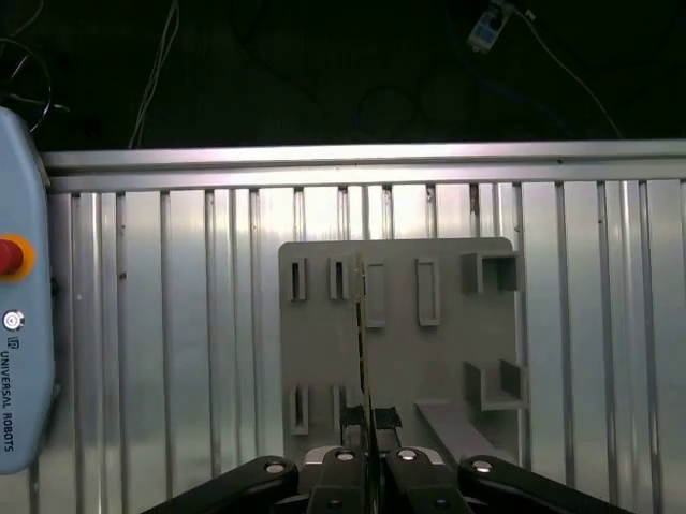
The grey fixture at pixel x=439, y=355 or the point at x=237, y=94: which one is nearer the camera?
grey fixture at pixel x=439, y=355
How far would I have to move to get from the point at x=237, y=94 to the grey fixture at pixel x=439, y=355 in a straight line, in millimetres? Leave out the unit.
1074
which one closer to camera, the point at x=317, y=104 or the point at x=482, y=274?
point at x=482, y=274
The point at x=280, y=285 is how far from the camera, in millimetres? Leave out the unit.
373
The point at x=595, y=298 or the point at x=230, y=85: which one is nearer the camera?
point at x=595, y=298
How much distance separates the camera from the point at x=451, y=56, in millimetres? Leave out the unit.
1230
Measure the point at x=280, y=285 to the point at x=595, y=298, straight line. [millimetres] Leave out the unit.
287
